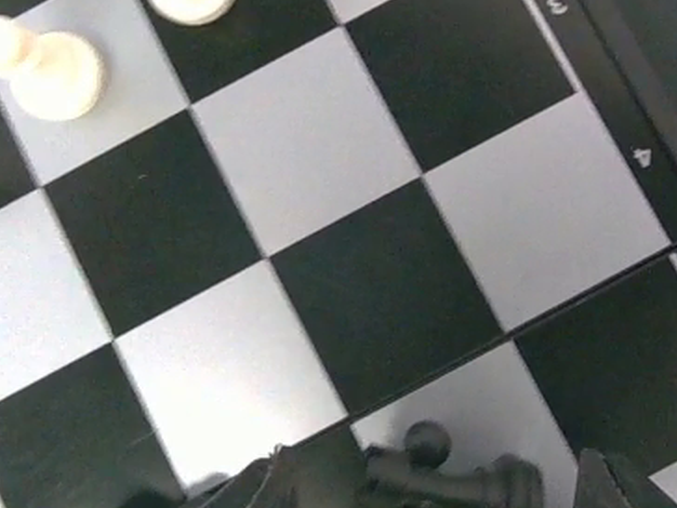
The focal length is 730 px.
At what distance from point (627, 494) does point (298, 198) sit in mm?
78

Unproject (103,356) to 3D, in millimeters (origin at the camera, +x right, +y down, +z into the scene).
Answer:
(-42, 18, 136)

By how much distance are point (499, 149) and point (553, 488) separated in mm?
60

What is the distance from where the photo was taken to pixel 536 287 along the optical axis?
0.409 feet

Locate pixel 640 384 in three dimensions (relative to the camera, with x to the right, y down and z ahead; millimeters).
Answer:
(52, 22, 121)

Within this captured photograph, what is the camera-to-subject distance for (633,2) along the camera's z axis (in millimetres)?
139

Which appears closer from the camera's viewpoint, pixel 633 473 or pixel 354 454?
pixel 633 473

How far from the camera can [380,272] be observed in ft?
0.42

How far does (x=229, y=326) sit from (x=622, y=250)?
0.07 meters

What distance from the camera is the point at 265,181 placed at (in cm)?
13.3

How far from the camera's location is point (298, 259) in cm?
13.2

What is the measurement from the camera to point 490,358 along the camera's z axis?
0.411ft

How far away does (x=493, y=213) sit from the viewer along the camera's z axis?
0.415ft

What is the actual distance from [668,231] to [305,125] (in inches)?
2.64

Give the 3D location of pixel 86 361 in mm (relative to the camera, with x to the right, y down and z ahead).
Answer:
(-45, 19, 136)

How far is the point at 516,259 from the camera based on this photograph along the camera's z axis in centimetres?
12.6

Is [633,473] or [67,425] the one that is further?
[67,425]

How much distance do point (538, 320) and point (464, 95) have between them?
4.2 cm

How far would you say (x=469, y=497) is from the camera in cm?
11.2

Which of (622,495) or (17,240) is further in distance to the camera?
(17,240)
